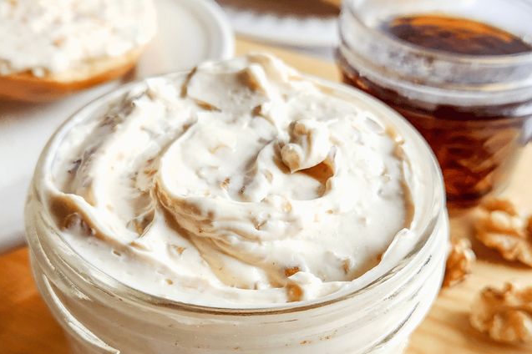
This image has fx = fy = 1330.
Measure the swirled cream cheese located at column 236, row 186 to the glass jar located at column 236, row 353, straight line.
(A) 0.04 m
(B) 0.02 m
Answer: A
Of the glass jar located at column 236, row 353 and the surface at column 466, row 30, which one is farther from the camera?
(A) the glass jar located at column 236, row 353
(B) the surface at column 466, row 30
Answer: B
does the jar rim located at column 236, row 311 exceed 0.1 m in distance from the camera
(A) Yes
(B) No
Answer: A
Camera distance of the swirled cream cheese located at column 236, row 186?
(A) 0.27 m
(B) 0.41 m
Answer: A
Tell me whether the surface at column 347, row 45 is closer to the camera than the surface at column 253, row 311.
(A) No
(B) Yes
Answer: A
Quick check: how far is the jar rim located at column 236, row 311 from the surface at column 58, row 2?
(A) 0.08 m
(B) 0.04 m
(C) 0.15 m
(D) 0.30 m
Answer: C
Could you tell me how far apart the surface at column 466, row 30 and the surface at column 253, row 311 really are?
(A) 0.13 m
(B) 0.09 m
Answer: A
